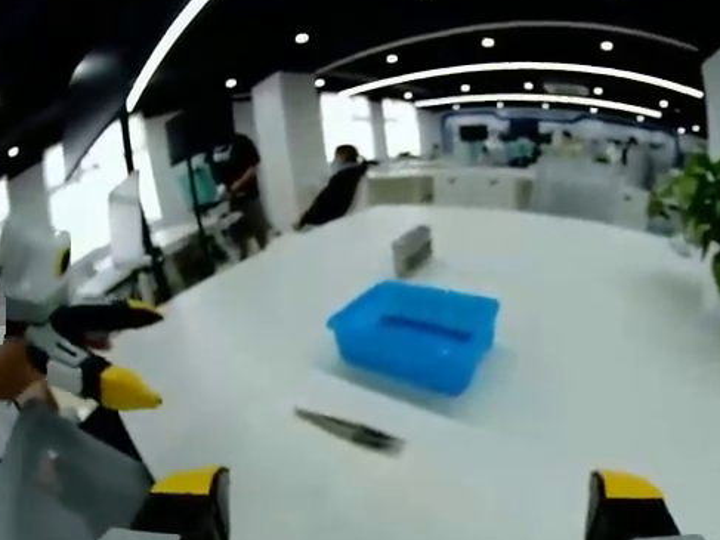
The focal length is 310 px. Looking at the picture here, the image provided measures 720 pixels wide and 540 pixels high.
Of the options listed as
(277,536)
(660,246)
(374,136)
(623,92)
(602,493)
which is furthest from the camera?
(374,136)

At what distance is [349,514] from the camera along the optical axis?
0.182 meters

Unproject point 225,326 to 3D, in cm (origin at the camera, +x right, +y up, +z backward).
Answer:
(-24.5, -9.2, -52.0)

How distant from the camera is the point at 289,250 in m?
0.886

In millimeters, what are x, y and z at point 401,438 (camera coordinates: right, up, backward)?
(34, -149, -246)

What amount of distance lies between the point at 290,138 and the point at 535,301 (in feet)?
12.921

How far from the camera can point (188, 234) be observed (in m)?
1.817

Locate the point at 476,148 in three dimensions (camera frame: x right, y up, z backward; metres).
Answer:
(1.892, 2.135, -4.783)

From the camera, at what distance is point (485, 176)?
8.347 feet

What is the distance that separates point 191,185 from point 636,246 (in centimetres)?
206.0

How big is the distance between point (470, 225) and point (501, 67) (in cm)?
430.7

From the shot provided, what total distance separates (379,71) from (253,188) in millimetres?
3412

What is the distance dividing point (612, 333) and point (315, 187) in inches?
163.86

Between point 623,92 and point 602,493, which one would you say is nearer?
point 602,493

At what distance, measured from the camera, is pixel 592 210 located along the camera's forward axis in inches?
47.62

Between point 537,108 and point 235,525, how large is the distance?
19.863ft

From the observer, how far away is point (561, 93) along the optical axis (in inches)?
146.67

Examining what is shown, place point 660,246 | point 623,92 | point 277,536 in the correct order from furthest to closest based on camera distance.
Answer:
point 623,92 → point 660,246 → point 277,536

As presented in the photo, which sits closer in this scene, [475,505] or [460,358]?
[475,505]

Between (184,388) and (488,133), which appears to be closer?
(184,388)

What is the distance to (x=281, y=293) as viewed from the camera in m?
0.604

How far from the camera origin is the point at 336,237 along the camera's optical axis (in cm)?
92.6

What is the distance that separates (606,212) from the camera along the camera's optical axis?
1157 millimetres
